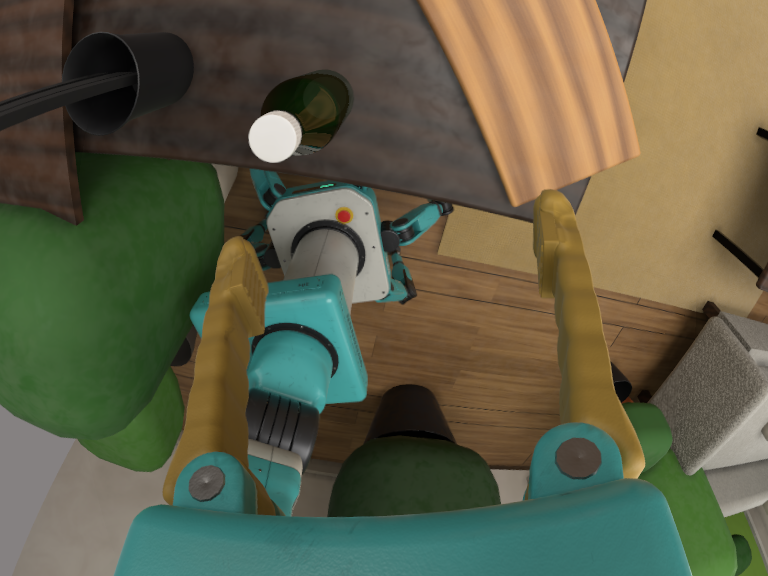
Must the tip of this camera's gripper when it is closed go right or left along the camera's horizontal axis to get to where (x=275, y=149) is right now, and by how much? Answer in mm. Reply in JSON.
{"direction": "left", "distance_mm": 77}

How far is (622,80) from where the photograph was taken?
379mm

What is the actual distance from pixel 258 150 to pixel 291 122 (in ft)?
0.10

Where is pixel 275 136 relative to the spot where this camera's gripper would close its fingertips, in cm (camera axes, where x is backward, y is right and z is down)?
(-6.7, -7.6, -7.9)

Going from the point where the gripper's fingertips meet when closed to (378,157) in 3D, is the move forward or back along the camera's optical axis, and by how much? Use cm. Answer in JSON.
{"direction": "forward", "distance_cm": 29.2}

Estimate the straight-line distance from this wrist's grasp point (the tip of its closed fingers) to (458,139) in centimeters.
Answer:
32.9

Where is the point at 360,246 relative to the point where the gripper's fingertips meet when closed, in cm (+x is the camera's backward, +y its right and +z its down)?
(-87.9, -6.7, -9.0)

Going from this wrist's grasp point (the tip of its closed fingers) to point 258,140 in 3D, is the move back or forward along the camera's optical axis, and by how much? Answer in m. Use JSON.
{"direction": "forward", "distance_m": 0.069}

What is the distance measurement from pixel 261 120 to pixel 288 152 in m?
0.03

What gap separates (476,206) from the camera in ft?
1.64

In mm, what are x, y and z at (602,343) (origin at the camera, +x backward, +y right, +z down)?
(-90, 55, 14)

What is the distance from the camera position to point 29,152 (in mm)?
403

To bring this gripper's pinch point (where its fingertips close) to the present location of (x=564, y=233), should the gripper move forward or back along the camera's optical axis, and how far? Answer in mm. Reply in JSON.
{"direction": "back", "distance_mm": 42}

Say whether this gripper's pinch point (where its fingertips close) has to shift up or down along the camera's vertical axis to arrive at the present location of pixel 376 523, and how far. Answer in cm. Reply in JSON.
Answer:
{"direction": "down", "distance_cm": 5.7}

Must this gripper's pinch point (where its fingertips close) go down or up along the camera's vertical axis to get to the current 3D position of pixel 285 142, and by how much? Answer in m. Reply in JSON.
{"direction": "up", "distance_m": 0.075}

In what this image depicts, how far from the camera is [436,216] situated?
1129 millimetres

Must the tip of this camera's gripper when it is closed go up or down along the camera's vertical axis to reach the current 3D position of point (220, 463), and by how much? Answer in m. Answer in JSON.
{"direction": "down", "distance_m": 0.059}

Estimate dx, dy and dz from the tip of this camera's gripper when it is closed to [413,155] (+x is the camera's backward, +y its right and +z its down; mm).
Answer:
(-289, 32, -140)

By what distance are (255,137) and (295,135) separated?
1.09 inches

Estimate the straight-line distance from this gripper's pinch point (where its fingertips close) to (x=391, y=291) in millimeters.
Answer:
1005
